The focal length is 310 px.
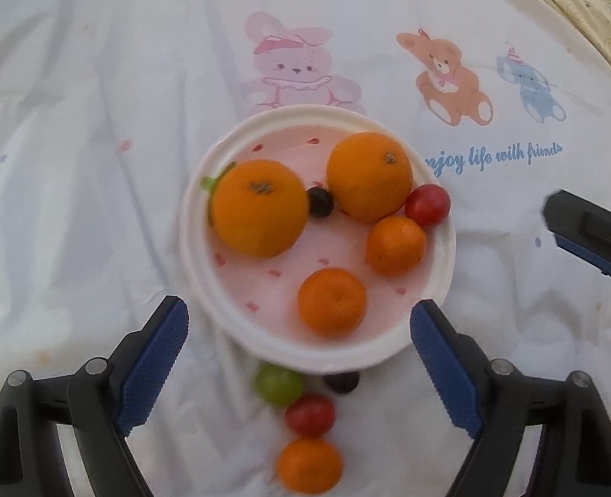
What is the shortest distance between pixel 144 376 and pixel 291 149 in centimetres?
20.3

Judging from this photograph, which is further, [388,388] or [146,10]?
[146,10]

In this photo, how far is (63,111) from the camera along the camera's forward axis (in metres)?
0.195

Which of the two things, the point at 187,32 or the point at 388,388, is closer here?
the point at 388,388

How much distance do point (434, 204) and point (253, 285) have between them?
0.461 feet

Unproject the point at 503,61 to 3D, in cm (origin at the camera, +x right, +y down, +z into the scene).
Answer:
(27.7, -24.7, 31.1)

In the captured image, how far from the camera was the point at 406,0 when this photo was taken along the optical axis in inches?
12.11

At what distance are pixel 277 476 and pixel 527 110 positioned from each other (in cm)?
45.7

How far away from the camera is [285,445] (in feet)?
0.602

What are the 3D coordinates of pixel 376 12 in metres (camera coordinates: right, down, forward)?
(0.088, -0.277, 0.290)

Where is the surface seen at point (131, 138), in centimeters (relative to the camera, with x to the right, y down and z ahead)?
(-13.7, -8.4, 20.9)

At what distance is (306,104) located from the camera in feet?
0.828

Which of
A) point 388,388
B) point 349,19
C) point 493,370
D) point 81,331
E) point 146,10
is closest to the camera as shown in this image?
point 493,370

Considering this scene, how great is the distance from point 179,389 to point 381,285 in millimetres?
159

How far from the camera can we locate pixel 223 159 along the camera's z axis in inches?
8.41

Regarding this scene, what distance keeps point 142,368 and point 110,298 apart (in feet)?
0.426

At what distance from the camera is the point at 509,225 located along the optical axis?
25.1cm

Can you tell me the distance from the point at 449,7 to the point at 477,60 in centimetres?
11.8

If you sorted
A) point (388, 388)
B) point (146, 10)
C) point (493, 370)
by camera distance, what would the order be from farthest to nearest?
point (146, 10), point (388, 388), point (493, 370)

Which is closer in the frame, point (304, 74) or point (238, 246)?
point (238, 246)

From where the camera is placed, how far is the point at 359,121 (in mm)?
239

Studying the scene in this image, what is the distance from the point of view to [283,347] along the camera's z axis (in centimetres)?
18.7

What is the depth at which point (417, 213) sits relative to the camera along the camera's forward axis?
0.213 meters
